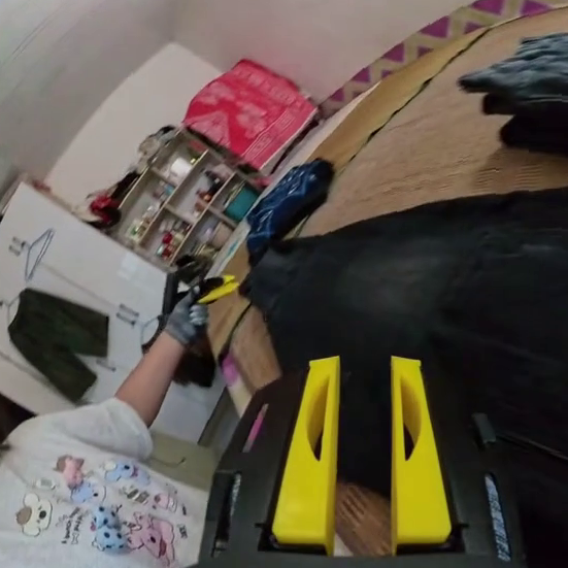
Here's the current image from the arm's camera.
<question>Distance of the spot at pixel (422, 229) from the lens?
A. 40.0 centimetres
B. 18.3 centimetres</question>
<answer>A</answer>
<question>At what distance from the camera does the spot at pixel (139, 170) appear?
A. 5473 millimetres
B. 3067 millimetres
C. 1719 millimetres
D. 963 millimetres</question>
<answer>B</answer>
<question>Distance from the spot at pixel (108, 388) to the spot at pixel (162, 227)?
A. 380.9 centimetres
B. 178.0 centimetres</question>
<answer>B</answer>
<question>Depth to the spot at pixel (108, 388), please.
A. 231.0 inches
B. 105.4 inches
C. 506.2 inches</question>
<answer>B</answer>
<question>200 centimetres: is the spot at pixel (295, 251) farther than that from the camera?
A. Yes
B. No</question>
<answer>B</answer>
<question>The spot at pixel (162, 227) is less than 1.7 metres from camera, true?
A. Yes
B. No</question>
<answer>B</answer>
